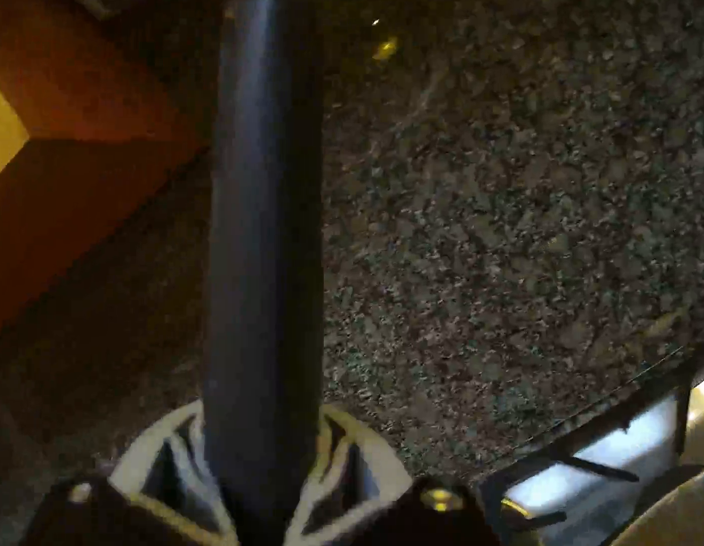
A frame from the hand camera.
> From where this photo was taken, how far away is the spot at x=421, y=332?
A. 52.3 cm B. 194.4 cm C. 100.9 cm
A
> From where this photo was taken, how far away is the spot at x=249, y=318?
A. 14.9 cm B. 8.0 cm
B
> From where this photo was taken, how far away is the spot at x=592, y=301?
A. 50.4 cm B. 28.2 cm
A
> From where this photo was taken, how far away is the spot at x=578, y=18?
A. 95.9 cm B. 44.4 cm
B
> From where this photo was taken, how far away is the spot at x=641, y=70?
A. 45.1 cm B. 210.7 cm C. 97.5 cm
A
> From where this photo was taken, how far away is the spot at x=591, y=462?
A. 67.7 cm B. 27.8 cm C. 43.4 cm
C
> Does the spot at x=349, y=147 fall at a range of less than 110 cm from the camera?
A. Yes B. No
A
